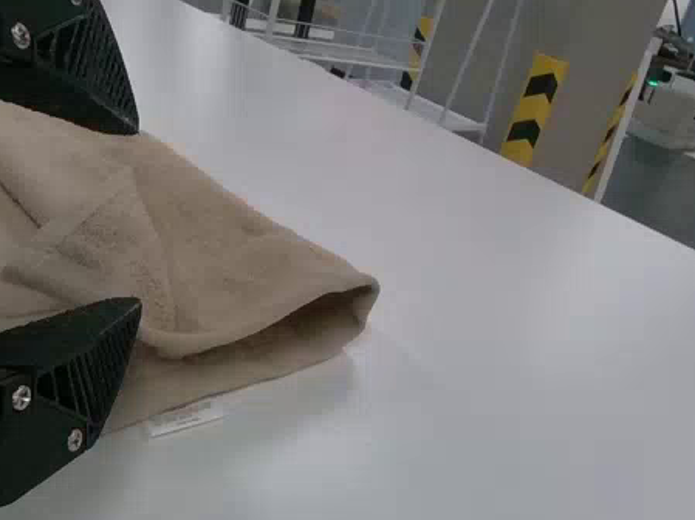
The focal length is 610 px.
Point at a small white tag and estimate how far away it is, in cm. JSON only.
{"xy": [203, 410], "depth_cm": 22.7}
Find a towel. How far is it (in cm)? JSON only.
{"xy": [31, 215], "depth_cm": 31.1}
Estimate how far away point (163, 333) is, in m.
0.237
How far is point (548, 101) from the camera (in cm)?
234.7
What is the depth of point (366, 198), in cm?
46.2
